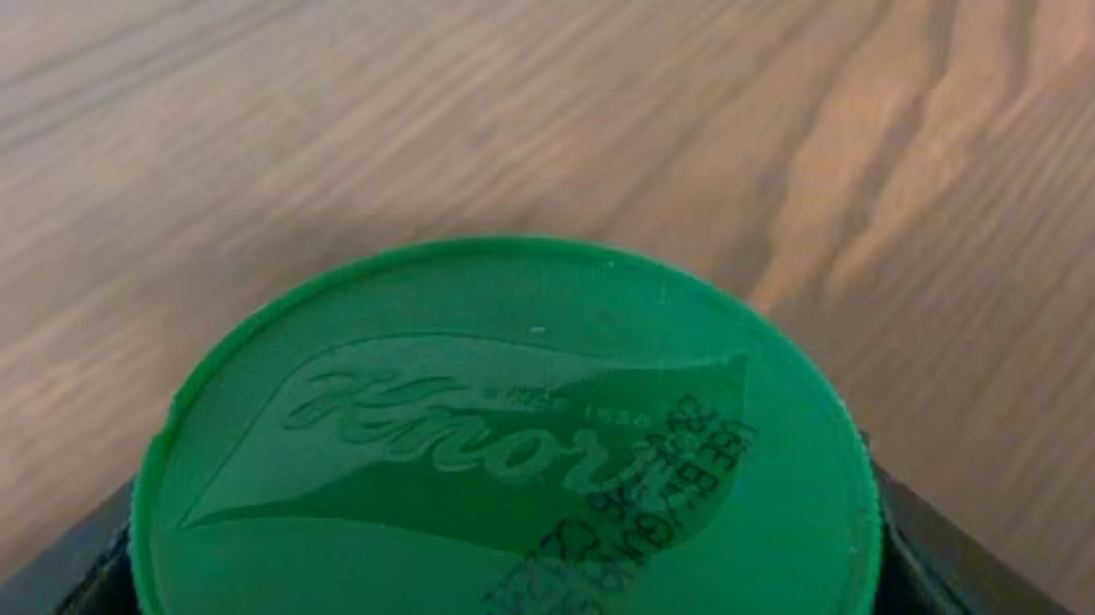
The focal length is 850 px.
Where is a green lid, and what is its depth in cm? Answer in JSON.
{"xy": [506, 485], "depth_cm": 7.0}
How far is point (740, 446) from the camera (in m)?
0.072
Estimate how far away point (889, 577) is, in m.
0.067
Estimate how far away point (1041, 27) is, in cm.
26.3
